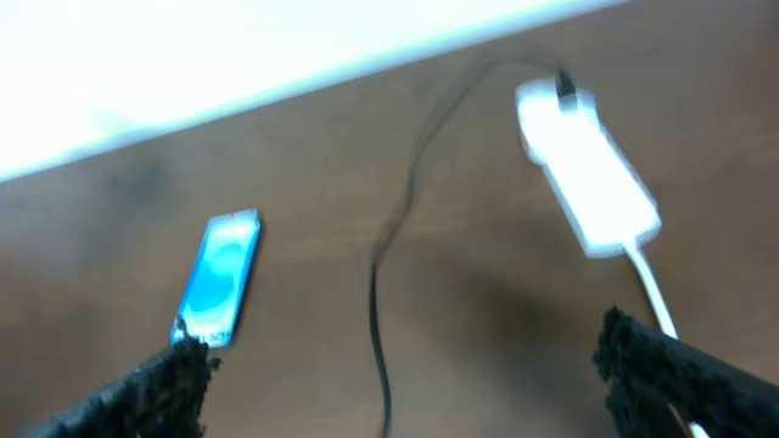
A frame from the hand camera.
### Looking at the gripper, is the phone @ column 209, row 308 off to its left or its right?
In the photo, the phone @ column 209, row 308 is found to the left of the gripper.

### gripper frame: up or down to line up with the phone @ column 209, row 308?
For pointing at the phone @ column 209, row 308, the required vertical shift in the gripper's own frame is down.

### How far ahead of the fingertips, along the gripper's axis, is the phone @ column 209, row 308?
In the pointing direction, the distance still to close between the jaws and the phone @ column 209, row 308 is 257 mm.

